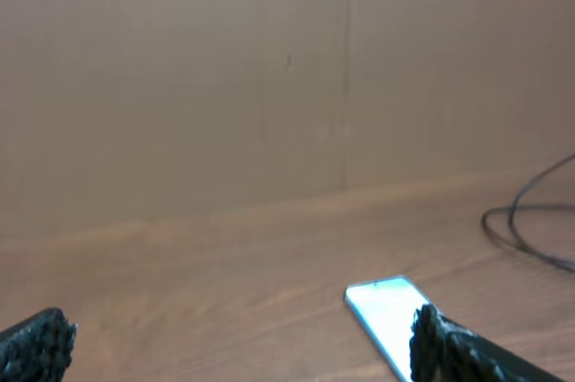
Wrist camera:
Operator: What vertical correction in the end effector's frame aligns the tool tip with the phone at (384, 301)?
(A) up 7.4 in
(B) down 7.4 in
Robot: (B)
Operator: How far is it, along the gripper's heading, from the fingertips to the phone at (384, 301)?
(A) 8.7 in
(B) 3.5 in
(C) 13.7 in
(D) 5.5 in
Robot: (A)
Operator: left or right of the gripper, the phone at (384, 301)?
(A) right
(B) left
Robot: (A)
